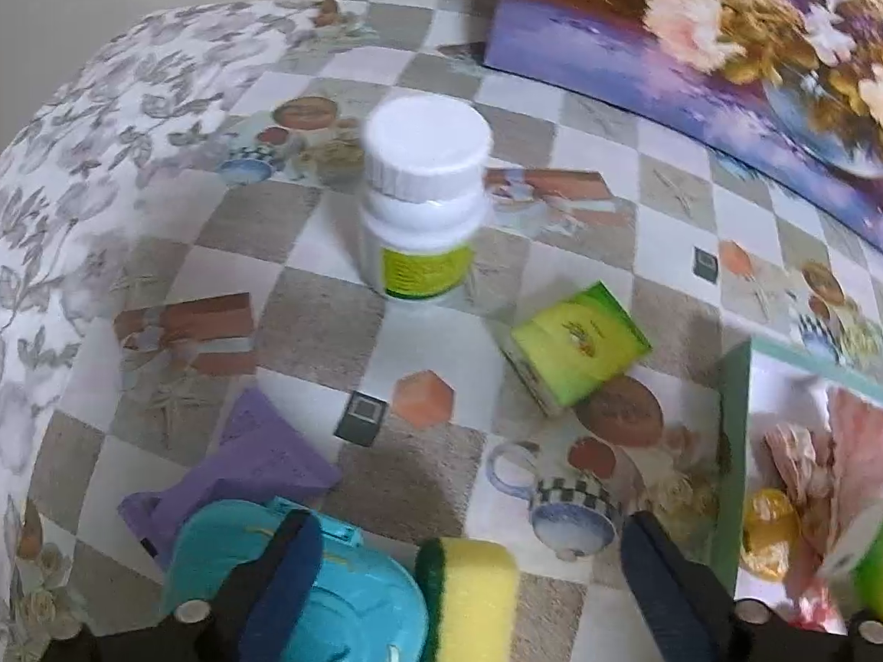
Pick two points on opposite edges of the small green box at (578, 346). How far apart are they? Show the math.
Actual size: about 4.7 cm
Edge pixels: (552, 305), (602, 383)
Apparent size = sqrt((602 - 552)^2 + (383 - 305)^2) = 93 px
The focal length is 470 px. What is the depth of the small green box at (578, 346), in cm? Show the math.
Depth = focal length * actual size / apparent size = 470 * 4.7 / 93 = 23.8 cm
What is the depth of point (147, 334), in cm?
22.3
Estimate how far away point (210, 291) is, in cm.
23.6
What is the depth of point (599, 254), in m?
0.276
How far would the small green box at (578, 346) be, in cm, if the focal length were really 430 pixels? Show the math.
Depth = focal length * actual size / apparent size = 430 * 4.7 / 93 = 21.7 cm
